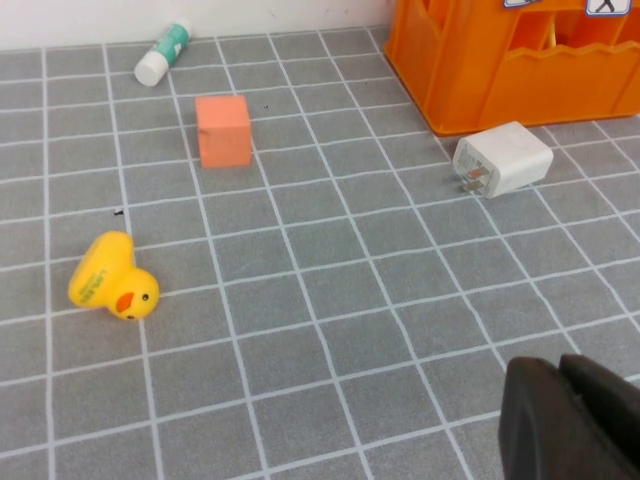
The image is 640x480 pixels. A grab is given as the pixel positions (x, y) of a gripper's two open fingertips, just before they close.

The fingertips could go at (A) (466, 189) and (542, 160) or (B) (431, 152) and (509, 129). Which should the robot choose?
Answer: A

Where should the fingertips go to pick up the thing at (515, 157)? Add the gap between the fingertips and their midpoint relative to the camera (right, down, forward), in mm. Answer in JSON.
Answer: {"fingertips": [[459, 188], [558, 174]], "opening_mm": 82, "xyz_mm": [144, -50, 451]}

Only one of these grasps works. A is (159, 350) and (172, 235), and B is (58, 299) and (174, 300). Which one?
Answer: B

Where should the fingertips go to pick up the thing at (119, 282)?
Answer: [[51, 307], [172, 276]]

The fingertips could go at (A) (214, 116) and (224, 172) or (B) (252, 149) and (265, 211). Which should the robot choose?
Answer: A

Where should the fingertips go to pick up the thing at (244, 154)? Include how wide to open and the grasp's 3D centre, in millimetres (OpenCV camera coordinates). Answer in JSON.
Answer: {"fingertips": [[183, 144], [263, 141]], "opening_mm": 59, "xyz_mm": [-70, -79, 452]}

